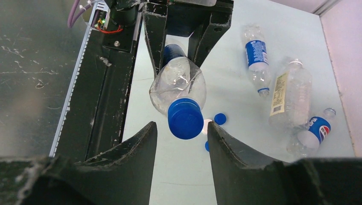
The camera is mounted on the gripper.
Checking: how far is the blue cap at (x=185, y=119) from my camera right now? The blue cap at (x=185, y=119) sits about 14.6 centimeters away.
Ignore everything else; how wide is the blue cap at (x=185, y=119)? 2.8 centimeters
